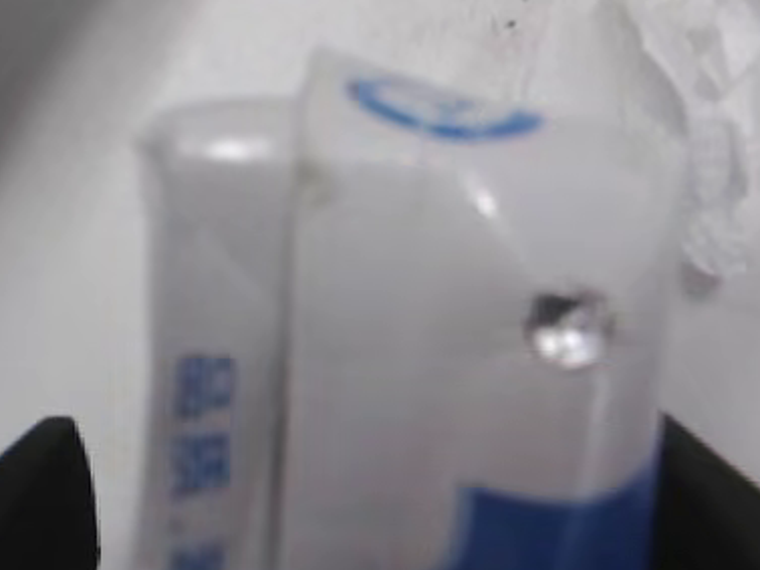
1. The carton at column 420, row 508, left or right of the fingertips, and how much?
right 0.3 centimeters
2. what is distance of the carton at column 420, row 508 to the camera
6.1 centimeters
